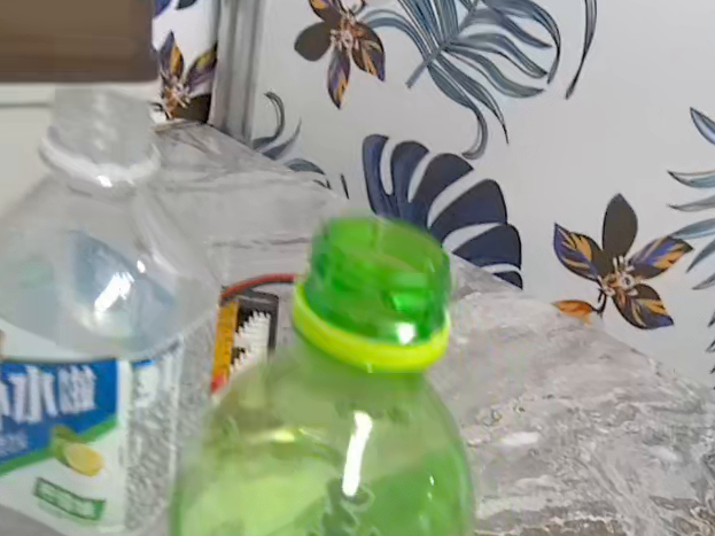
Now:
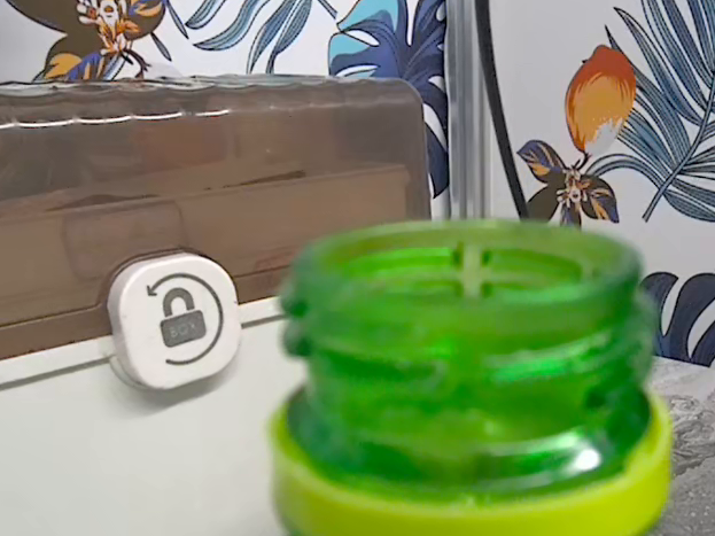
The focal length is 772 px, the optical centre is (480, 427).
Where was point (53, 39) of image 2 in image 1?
out of view
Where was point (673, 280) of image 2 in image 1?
[424, 152]
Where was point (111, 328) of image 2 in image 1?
out of view
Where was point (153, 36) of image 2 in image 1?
out of view
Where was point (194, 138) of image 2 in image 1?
out of view
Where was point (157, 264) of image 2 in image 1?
out of view
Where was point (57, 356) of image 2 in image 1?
out of view
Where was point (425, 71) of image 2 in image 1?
out of view
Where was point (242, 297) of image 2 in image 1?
out of view
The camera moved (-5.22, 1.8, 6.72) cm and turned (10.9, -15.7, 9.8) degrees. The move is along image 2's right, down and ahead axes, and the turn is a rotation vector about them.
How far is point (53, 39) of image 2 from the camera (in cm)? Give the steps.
Match in image 1: out of view, so can't triangulate
Estimated depth ≈ 49.2 cm
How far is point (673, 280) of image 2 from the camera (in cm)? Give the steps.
Match in image 1: (424, 152)
Lens distortion: small, but non-square pixels can throw off triangulation
Estimated depth ≈ 73.5 cm
